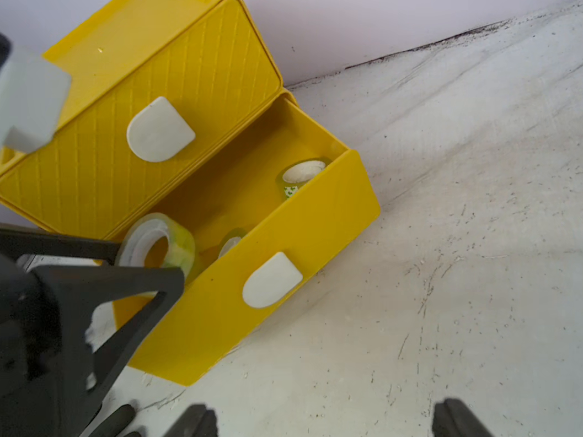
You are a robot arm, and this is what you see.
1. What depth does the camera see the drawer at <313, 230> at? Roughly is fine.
around 24 cm
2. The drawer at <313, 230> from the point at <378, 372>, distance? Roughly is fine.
around 13 cm
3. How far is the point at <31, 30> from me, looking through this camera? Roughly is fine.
around 63 cm
